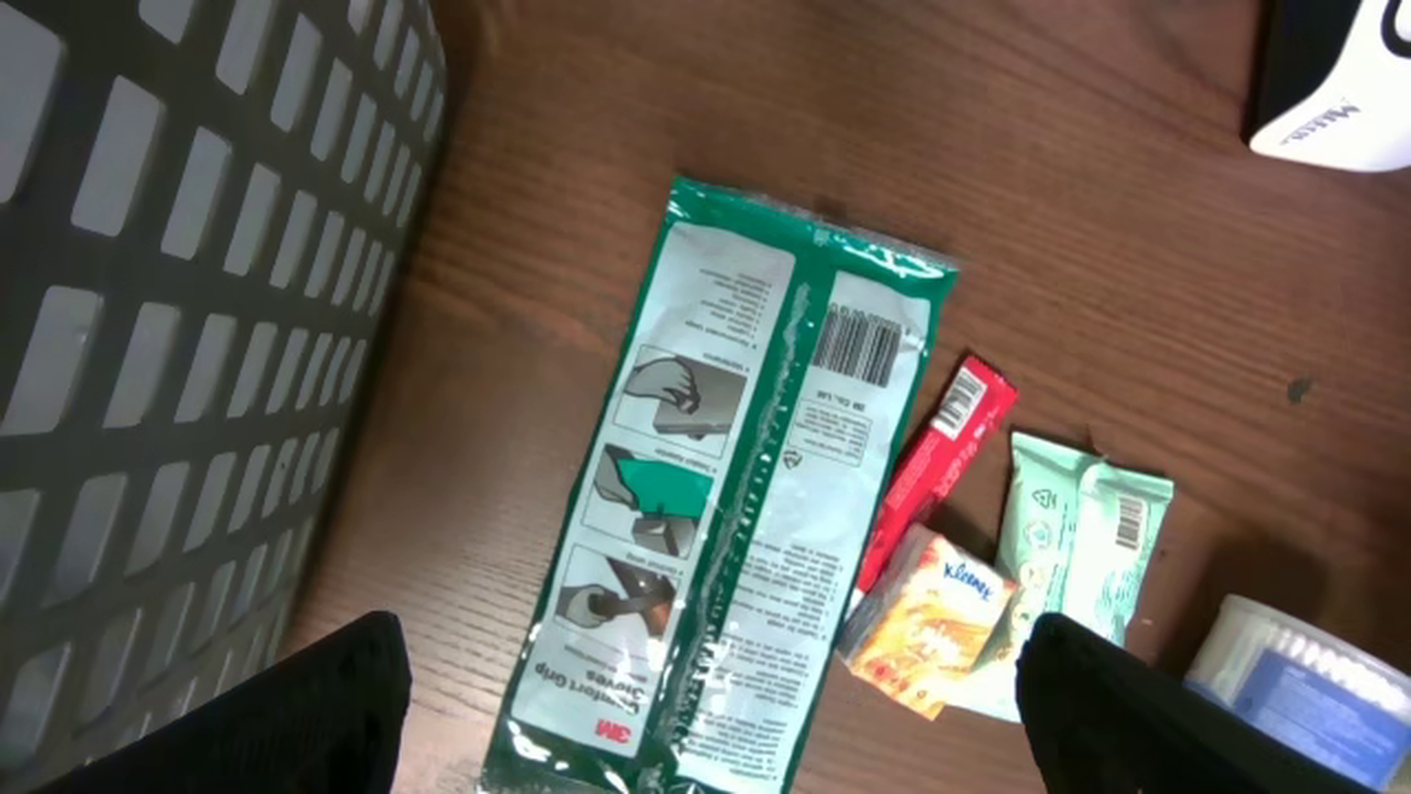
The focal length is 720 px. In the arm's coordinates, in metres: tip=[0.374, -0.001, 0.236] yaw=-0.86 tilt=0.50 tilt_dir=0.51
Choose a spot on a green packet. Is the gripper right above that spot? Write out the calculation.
Green packet: at (664, 687)
Going straight down, the gripper lands at: (654, 489)
Error right in the image ≈ 0.005 m
Error up in the image ≈ -0.088 m
Image right, in the arm's axes = (cos(yaw), sin(yaw)) = (cos(-0.86), sin(-0.86)) = (0.652, -0.758)
Image up, in the arm's axes = (-sin(yaw), cos(yaw)) = (0.758, 0.652)
Move = error right * image right + error up * image up = 0.005 * (0.652, -0.758) + (-0.088) * (0.758, 0.652) = (-0.063, -0.061) m
New position = tip + move = (0.374, -0.001) + (-0.063, -0.061) = (0.311, -0.062) m
Distance to move = sqrt((-0.063)^2 + (-0.061)^2) = 0.088 m
Lined up (within 0.02 m)? 0.088 >= 0.02, so no
